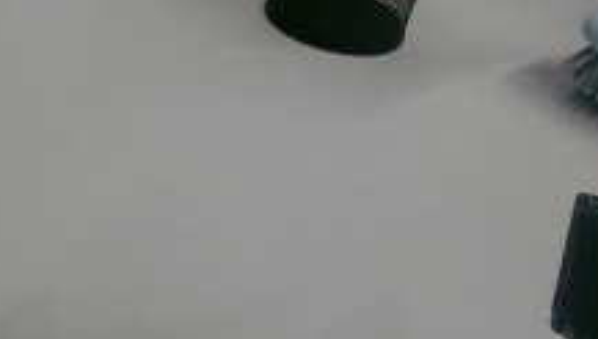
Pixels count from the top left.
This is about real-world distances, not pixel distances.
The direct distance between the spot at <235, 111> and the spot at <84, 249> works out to 0.104 metres.
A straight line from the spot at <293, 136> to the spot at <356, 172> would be 0.031 metres long.
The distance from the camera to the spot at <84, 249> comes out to 0.185 metres.
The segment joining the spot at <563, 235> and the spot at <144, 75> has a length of 0.188 metres.
